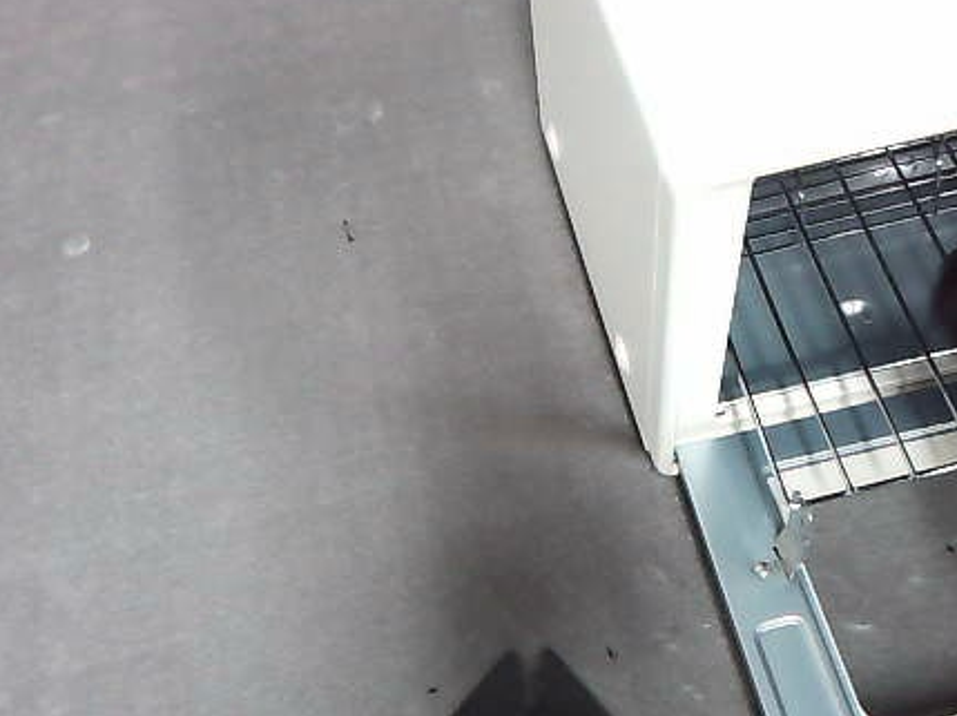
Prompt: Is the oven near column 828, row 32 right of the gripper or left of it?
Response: Right

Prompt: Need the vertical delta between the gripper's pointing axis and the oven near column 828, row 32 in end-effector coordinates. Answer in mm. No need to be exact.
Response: 76 mm up

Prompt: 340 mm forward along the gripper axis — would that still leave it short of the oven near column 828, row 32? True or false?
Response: False

